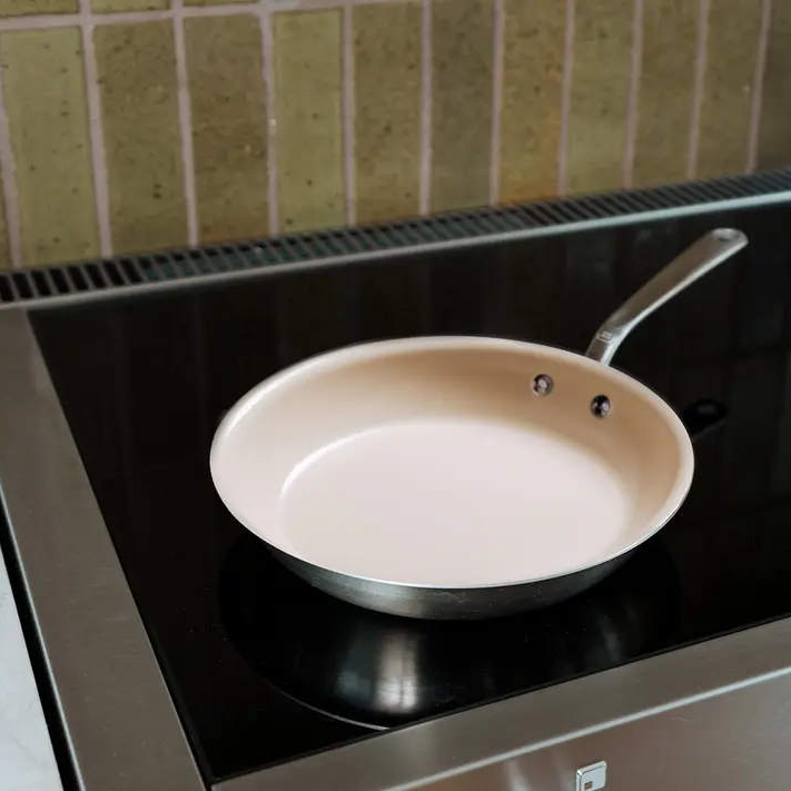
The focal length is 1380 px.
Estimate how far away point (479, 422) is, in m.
0.71
